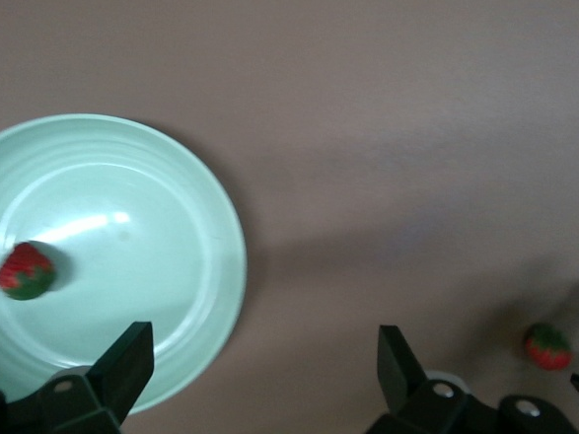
Query: What's the camera depth reading for the small red strawberry at x=546, y=345?
Result: 0.309 m.
Query: What's the camera depth reading for the plate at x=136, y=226?
Result: 0.267 m.
Query: What translation, sideways and vertical only, points the jaws at the plate?
Result: Left by 0.097 m, then up by 0.036 m.
